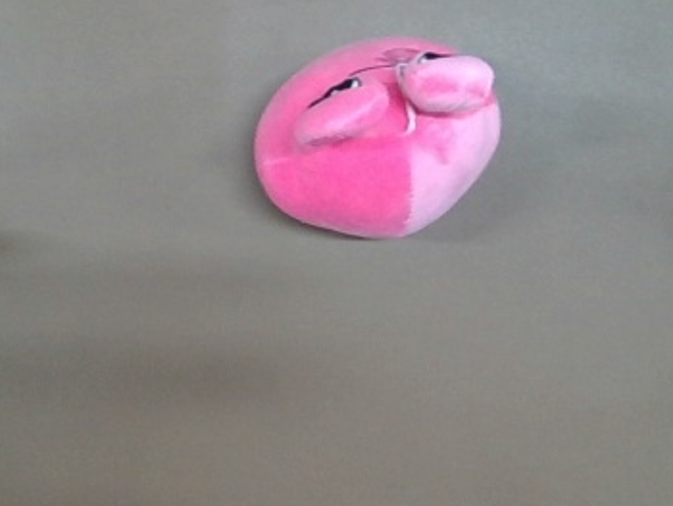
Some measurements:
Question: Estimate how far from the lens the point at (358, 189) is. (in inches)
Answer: 21.4

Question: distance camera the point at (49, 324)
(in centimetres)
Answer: 67.6

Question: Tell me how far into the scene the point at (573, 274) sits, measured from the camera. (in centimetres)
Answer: 67.3

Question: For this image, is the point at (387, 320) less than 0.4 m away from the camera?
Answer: No.

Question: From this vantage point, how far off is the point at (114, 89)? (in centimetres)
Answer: 64.8

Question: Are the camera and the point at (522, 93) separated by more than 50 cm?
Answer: Yes.

